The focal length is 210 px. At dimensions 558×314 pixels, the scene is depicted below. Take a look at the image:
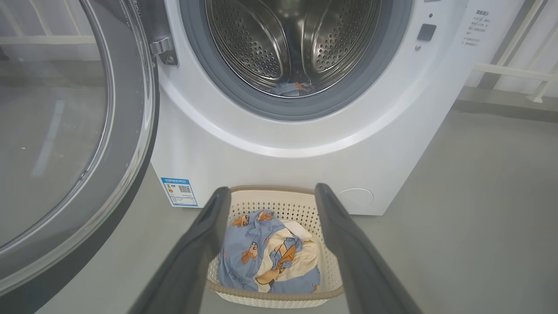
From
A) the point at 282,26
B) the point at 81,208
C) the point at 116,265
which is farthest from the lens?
the point at 116,265

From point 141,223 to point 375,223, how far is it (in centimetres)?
61.1

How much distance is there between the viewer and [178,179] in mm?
493

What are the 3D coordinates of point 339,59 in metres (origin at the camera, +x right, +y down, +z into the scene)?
(0.108, -0.165, 0.373)

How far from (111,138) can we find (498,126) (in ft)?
5.198

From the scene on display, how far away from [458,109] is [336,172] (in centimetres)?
115.4

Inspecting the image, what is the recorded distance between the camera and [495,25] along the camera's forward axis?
0.282 metres

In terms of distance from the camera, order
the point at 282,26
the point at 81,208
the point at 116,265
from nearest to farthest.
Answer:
the point at 81,208, the point at 282,26, the point at 116,265

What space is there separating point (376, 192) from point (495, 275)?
336mm

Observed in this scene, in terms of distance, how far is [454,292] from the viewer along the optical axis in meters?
0.449

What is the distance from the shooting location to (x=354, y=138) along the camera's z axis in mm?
421

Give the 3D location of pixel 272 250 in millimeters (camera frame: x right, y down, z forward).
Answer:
(-10, 208, 463)

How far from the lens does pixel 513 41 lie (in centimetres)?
101.7

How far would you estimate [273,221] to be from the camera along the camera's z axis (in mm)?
502

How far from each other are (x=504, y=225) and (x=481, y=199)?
0.099 m

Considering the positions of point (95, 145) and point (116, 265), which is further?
point (116, 265)

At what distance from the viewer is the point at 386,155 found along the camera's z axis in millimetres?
442

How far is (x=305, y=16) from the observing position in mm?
347

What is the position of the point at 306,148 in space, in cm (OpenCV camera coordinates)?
(6.0, -1.0, 44.7)

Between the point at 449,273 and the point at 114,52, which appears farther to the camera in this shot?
the point at 449,273

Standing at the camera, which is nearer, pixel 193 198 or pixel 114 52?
pixel 114 52

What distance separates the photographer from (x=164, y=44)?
0.997 ft

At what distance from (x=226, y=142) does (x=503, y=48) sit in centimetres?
153.7
